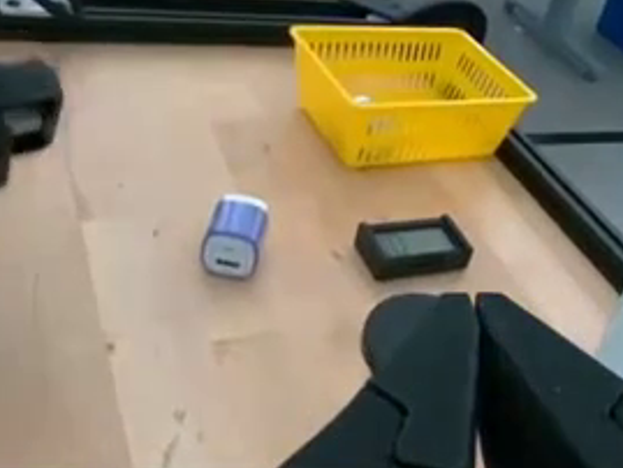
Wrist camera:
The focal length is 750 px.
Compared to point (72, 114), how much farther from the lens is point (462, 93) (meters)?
approximately 0.084 m
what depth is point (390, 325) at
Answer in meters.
approximately 0.264 m
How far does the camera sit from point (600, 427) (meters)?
approximately 0.065 m
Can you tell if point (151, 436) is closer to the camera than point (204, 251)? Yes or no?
yes
